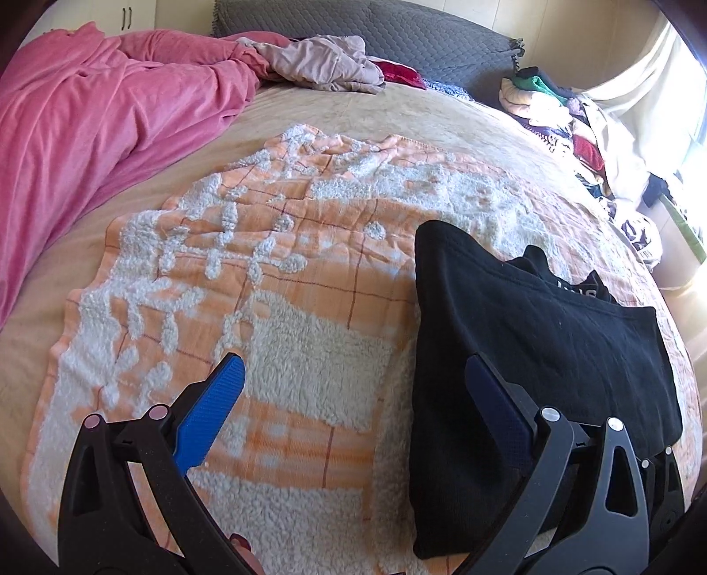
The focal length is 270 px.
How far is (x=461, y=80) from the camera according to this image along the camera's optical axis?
1.33 metres

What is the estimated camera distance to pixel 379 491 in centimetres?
11.7

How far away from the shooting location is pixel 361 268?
0.21m

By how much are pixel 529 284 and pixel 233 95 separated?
0.61m

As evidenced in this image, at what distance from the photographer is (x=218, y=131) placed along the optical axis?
39.6 cm

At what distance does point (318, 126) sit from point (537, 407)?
53.4cm

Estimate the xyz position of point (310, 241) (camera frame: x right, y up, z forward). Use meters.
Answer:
(-0.035, 0.033, 0.223)

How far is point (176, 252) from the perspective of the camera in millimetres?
187

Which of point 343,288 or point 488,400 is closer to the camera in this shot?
point 488,400

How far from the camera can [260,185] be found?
0.27 meters

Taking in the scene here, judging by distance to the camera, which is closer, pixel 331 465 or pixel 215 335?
pixel 331 465

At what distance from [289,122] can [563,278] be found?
54.2 centimetres

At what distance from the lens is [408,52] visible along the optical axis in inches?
49.12

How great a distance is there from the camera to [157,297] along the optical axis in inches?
6.41

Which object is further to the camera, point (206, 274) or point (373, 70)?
point (373, 70)

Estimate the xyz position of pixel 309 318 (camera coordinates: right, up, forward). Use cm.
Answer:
(-2.9, -2.4, 17.7)

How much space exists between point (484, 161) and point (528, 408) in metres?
0.56

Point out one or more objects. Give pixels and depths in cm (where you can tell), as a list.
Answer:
- grey headboard cushion (397, 40)
- black garment (530, 335): 15.6 cm
- pink duvet (89, 124)
